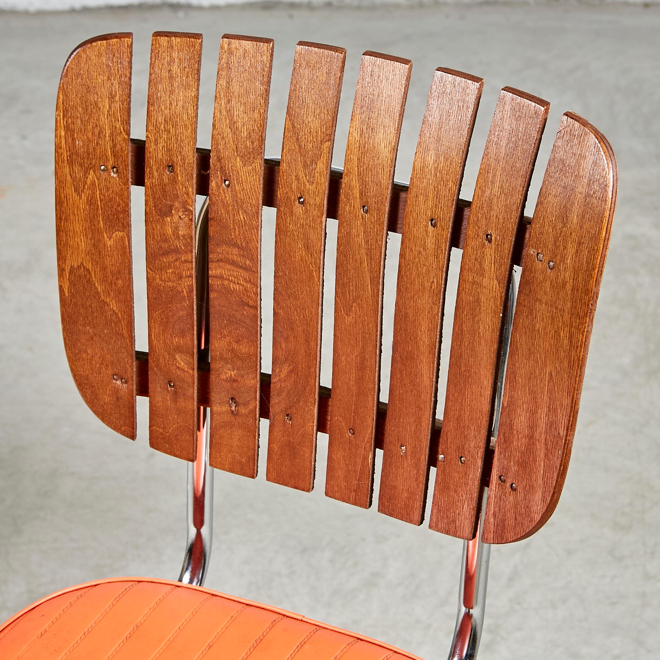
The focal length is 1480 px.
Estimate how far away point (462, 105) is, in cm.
95.8
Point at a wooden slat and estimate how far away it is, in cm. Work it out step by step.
Position in the image: (424, 293)
Opposite edges: (398, 517), (450, 72)
Apparent size = √((450 - 398)² + (517 - 72)²) = 448 px
True size ≈ 30.5 cm
Depth = focal length · true size / apparent size = 1480 · 30.5 / 448 = 100.8 cm
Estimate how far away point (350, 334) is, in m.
1.044
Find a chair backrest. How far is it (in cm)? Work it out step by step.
Position in the image: (356, 281)
Opposite edges: (55, 155), (578, 380)
Apparent size = √((578 - 55)² + (380 - 155)²) = 569 px
True size ≈ 39.6 cm
Depth = focal length · true size / apparent size = 1480 · 39.6 / 569 = 103.0 cm
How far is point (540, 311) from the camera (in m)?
0.960
